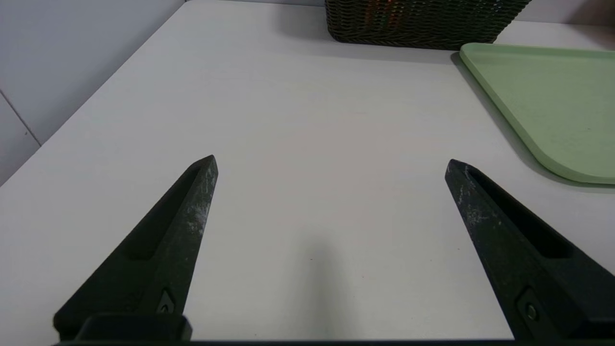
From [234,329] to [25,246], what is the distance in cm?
14.3

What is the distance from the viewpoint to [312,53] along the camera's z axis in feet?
1.341

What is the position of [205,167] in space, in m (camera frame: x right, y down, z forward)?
(-0.036, -0.003, 0.109)

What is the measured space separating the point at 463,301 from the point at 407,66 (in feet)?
1.002

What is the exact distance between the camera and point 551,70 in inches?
15.94

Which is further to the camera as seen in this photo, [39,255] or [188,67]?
[188,67]

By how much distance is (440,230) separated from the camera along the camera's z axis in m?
0.213

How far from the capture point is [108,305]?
62 mm

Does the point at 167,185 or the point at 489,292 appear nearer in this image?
the point at 489,292

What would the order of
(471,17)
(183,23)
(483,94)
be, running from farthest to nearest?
(183,23)
(471,17)
(483,94)

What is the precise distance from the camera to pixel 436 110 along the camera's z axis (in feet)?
1.060

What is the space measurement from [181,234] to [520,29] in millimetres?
659

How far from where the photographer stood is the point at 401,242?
205 millimetres

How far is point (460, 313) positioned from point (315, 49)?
1.164 ft

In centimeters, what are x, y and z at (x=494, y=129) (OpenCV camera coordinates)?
(18.6, -4.6, 30.4)

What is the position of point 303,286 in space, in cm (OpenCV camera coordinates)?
(-0.2, 6.5, 18.0)

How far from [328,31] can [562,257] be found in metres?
0.455

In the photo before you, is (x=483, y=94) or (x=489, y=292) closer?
(x=489, y=292)

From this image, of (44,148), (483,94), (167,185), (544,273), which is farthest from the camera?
(483,94)

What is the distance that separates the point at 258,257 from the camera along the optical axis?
19.2cm

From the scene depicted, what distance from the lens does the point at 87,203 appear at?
0.704 feet

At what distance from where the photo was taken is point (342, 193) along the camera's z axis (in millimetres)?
234
